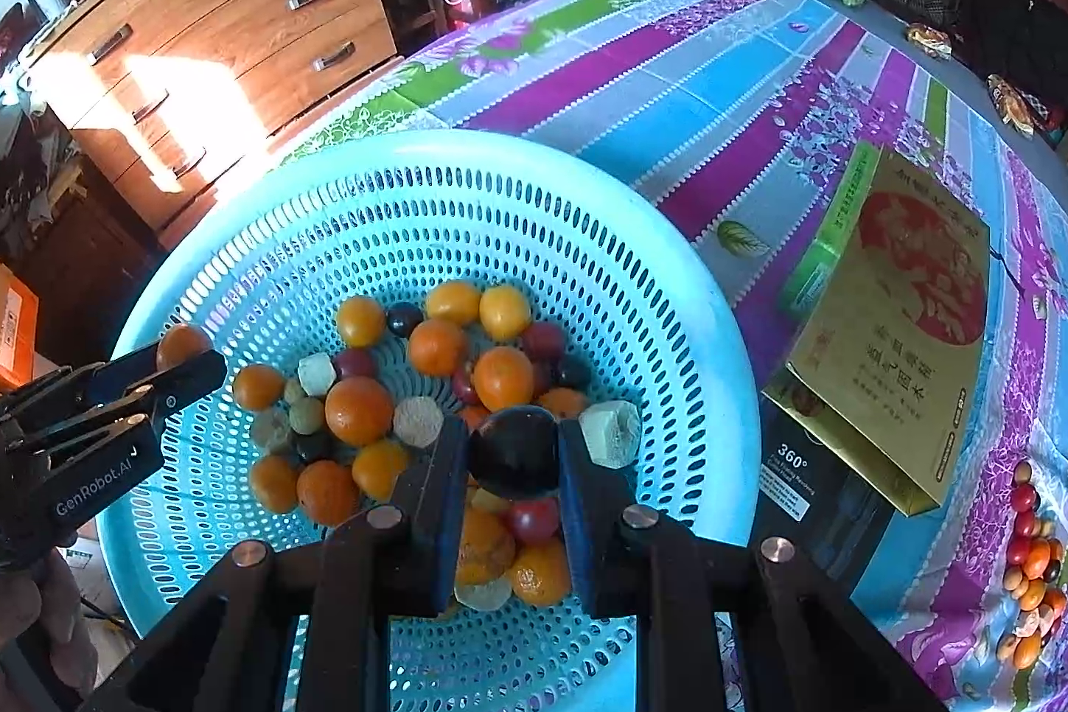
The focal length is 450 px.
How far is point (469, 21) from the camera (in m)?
1.111
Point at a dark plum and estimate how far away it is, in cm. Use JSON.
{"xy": [512, 450], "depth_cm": 11.1}
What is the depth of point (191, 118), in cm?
73.9
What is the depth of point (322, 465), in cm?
24.2
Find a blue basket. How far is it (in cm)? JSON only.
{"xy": [697, 341], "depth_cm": 19.6}
